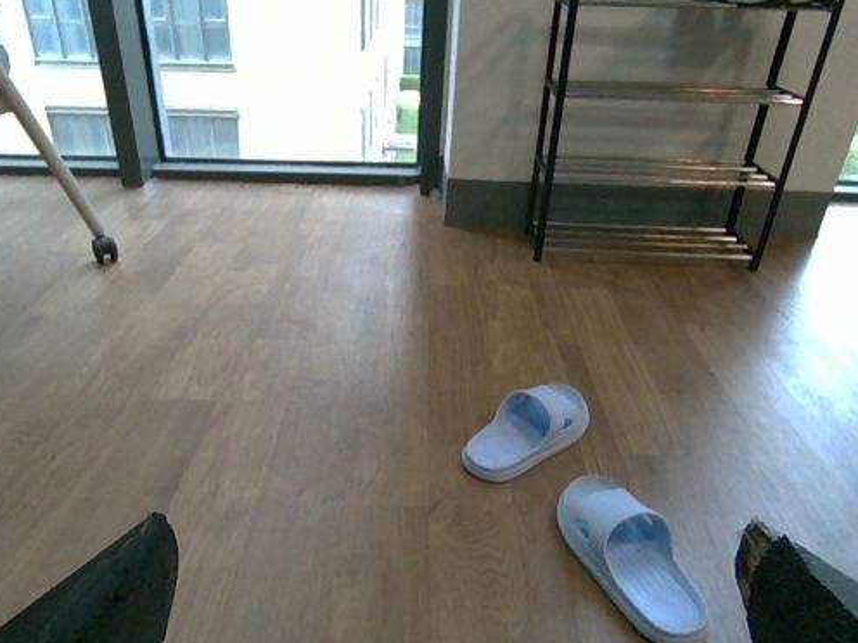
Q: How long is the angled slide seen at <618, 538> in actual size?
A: about 21.4 centimeters
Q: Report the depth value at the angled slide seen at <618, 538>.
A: about 73.9 centimeters
